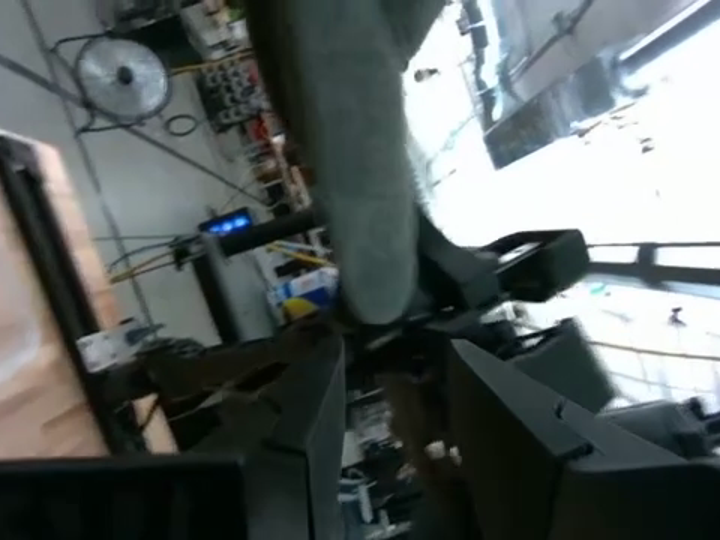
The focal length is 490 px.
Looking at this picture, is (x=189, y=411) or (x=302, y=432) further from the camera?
(x=189, y=411)

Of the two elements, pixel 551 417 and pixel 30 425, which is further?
pixel 30 425

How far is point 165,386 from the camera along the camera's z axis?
691 mm

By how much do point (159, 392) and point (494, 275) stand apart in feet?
2.061

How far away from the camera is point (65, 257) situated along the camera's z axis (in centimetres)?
73.5

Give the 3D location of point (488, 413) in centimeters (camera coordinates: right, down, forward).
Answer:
(2.1, 2.4, 8.1)

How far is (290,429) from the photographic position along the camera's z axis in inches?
2.55

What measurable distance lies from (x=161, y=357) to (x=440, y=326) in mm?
569

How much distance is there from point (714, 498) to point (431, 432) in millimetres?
201

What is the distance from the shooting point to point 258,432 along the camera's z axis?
6.4cm

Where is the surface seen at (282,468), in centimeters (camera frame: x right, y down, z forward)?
(-0.9, 2.2, 5.4)

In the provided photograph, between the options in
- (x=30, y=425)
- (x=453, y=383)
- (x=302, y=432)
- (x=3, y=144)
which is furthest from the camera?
(x=3, y=144)

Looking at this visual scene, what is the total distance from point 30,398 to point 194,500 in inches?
25.92

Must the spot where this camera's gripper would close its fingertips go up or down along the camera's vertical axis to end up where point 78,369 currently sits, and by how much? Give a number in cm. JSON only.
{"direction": "down", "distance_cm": 12.0}

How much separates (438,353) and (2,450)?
20.39 inches

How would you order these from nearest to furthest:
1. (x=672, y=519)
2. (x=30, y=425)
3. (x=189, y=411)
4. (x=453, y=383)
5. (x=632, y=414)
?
(x=672, y=519)
(x=453, y=383)
(x=632, y=414)
(x=30, y=425)
(x=189, y=411)

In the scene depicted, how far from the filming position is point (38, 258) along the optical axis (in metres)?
0.676

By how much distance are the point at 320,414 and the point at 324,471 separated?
1.2cm

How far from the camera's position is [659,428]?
0.686 ft

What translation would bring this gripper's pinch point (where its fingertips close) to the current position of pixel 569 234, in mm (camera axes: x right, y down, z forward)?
(99, -38, 142)

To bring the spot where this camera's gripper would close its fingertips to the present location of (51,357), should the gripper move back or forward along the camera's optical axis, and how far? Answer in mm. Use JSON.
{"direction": "forward", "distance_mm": 517}

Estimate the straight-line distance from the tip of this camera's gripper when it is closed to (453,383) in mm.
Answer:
15

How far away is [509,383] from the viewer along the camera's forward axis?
0.081 meters

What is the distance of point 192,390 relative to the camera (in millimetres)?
666

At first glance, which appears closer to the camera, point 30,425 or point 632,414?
point 632,414

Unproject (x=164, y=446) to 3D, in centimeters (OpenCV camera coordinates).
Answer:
(-33.0, 29.7, 81.0)

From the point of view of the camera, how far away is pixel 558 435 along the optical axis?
0.064 meters
